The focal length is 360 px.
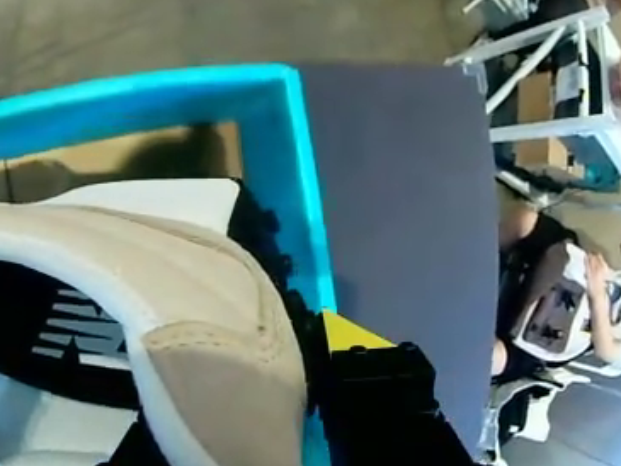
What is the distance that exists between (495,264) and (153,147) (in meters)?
0.439

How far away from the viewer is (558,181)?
1.145 metres

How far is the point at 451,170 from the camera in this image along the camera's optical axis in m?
0.393

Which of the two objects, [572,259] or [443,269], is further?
[572,259]

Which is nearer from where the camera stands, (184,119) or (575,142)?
(184,119)

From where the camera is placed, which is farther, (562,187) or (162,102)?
(562,187)

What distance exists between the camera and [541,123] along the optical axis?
856 millimetres

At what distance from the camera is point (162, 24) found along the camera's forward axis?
90.5 centimetres

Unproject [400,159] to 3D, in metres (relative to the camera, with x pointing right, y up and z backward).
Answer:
(0.096, 0.076, -0.364)

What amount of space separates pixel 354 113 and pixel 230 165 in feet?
0.444

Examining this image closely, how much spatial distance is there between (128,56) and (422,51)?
3.640 feet

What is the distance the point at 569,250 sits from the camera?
876 millimetres

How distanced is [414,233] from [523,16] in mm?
1981

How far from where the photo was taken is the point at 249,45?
102.1 cm

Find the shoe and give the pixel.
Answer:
(118, 291)

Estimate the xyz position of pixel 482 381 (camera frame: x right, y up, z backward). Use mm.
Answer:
(265, -239, -478)

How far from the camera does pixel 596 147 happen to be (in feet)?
2.671

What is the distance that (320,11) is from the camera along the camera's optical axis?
109.2cm
